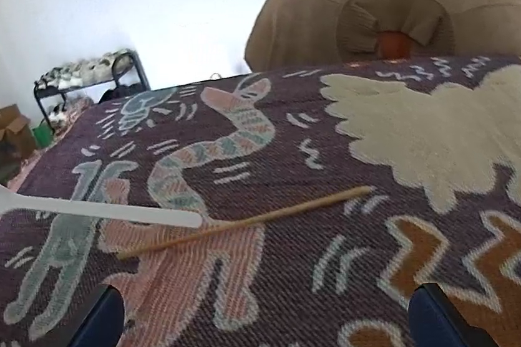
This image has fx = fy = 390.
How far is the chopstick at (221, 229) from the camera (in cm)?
29.3
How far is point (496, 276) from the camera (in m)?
0.19
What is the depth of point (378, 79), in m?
0.41
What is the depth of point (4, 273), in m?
0.29
